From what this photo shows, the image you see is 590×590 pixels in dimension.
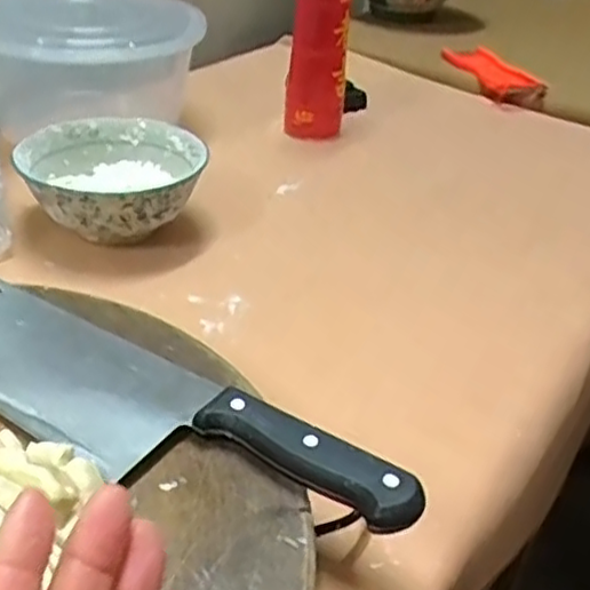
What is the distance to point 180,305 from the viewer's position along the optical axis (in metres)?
0.533

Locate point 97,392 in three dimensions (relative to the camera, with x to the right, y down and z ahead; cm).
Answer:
(-10.1, 5.0, 38.1)

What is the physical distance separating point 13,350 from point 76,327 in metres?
0.038

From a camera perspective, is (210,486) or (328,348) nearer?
(210,486)

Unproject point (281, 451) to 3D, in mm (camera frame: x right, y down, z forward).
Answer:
(-6, 71, 344)

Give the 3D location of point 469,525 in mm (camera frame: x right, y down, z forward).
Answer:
(90, 120, 396)

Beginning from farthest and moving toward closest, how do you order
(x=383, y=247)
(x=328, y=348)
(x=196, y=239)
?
(x=383, y=247)
(x=196, y=239)
(x=328, y=348)

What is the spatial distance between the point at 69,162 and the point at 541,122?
0.566 m

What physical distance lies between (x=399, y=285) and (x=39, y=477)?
54.8 centimetres

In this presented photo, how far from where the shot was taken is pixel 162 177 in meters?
0.642

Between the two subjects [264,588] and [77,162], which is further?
[77,162]

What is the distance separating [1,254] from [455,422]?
34.5cm

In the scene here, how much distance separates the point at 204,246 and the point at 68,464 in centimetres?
29.9

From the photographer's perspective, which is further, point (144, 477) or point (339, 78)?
point (339, 78)

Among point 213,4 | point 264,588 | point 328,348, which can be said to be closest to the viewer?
point 264,588

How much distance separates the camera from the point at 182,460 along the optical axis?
35.5 cm

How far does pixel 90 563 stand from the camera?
0.210 m

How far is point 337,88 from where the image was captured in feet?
2.590

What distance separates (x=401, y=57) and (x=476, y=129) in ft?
0.597

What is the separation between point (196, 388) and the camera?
0.387 meters

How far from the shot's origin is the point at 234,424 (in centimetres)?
35.6

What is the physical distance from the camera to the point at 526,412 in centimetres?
46.7

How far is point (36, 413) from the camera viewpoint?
36.3 centimetres
